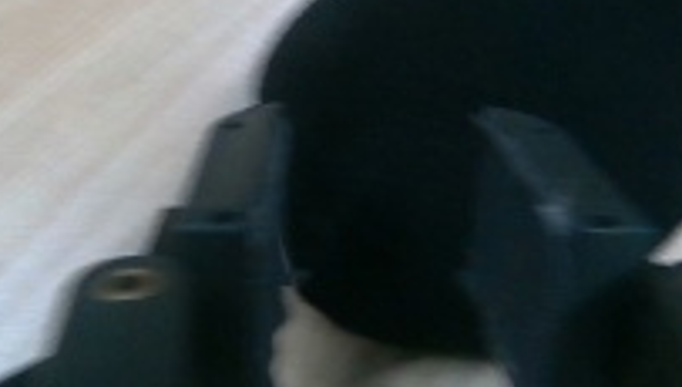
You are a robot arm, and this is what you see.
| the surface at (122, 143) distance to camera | 5.7 in |
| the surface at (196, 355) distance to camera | 3.0 in |
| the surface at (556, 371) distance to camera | 3.2 in |
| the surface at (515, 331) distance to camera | 3.5 in |
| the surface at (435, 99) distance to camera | 5.4 in |
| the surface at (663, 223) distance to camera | 5.3 in |
